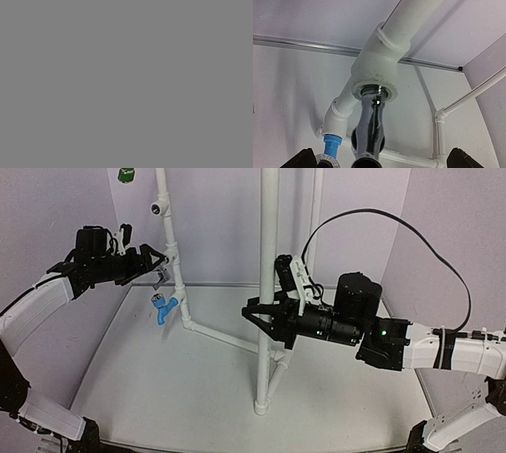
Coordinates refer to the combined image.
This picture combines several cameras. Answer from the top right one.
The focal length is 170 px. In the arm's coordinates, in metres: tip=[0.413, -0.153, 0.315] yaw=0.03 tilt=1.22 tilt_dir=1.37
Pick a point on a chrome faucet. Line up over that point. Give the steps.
Chrome faucet: pixel (370, 130)
Going straight down, the gripper lands at: (377, 160)
Gap right in the picture ~ -0.005 m
Gap up in the picture ~ 0.021 m
Picture right, in the arm's axes = (cos(yaw), sin(yaw)) = (cos(0.03), sin(0.03)) = (1.000, 0.030)
Picture up, in the arm's axes = (-sin(yaw), cos(yaw)) = (-0.030, 1.000)
Move = gap right * picture right + gap up * picture up = -0.005 * (1.000, 0.030) + 0.021 * (-0.030, 1.000) = (-0.006, 0.021) m
Target = tip + move = (0.413, -0.153) + (-0.006, 0.021) = (0.407, -0.132) m
Length of the move = sqrt((-0.006)**2 + 0.021**2) = 0.022 m
Lined up before the move (within 0.02 m)? 0.022 >= 0.02, so no
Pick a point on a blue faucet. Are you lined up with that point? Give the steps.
Blue faucet: pixel (331, 146)
Going straight down, the gripper lands at: (377, 160)
Gap right in the picture ~ 0.006 m (measured parallel to the ground, though from here the point appears left of the landing spot)
Gap up in the picture ~ 0.044 m
Picture right, in the arm's axes = (cos(yaw), sin(yaw)) = (cos(0.03), sin(0.03)) = (1.000, 0.030)
Picture up, in the arm's axes = (-sin(yaw), cos(yaw)) = (-0.030, 1.000)
Move = gap right * picture right + gap up * picture up = 0.006 * (1.000, 0.030) + 0.044 * (-0.030, 1.000) = (0.005, 0.044) m
Target = tip + move = (0.413, -0.153) + (0.005, 0.044) = (0.418, -0.109) m
Length of the move = sqrt(0.005**2 + 0.044**2) = 0.044 m
Lined up (within 0.02 m)? 0.044 >= 0.02, so no
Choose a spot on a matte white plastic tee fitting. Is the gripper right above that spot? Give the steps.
Matte white plastic tee fitting: pixel (375, 62)
Going straight down, the gripper lands at: (377, 160)
Gap right in the picture ~ -0.010 m
Gap up in the picture ~ 0.072 m
Picture right, in the arm's axes = (cos(yaw), sin(yaw)) = (cos(0.03), sin(0.03)) = (1.000, 0.030)
Picture up, in the arm's axes = (-sin(yaw), cos(yaw)) = (-0.030, 1.000)
Move = gap right * picture right + gap up * picture up = -0.010 * (1.000, 0.030) + 0.072 * (-0.030, 1.000) = (-0.012, 0.072) m
Target = tip + move = (0.413, -0.153) + (-0.012, 0.072) = (0.401, -0.081) m
Length of the move = sqrt((-0.012)**2 + 0.072**2) = 0.073 m
Lined up (within 0.02 m)? 0.073 >= 0.02, so no
